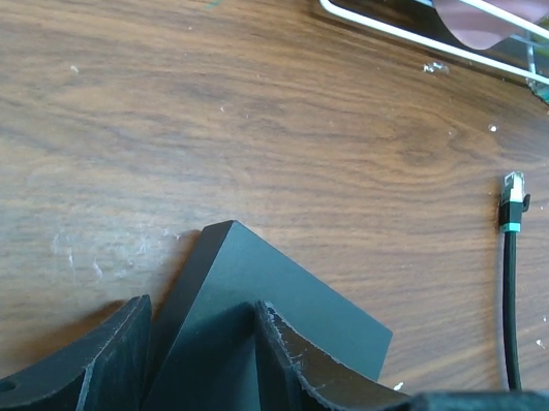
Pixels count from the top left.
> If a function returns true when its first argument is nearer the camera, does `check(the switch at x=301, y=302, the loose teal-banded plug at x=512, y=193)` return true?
Yes
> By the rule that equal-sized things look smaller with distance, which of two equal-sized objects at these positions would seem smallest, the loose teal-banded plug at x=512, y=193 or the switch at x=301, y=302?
The loose teal-banded plug
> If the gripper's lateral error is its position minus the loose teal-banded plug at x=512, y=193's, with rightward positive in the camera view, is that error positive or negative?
Negative
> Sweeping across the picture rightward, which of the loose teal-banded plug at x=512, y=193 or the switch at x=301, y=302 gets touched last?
The loose teal-banded plug
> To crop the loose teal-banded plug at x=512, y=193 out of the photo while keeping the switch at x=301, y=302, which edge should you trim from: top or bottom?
Top
